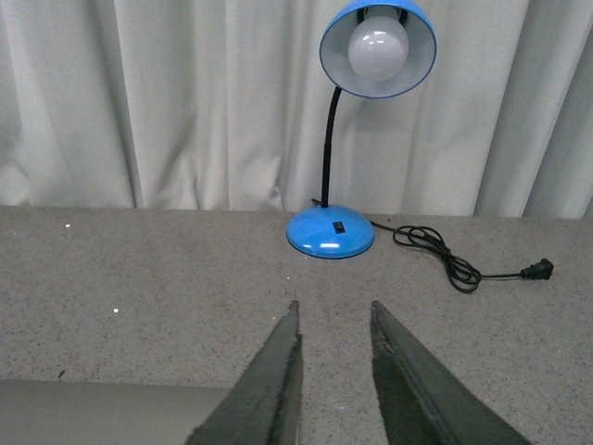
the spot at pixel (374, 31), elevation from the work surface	301 millimetres
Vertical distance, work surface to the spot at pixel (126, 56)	261 millimetres
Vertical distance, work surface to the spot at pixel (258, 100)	198 millimetres
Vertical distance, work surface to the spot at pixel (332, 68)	263 millimetres
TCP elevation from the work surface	247 millimetres
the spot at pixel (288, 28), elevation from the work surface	295 millimetres
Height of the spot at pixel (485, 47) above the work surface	274 millimetres
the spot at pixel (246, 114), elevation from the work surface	177 millimetres
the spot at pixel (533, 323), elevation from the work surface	0 millimetres
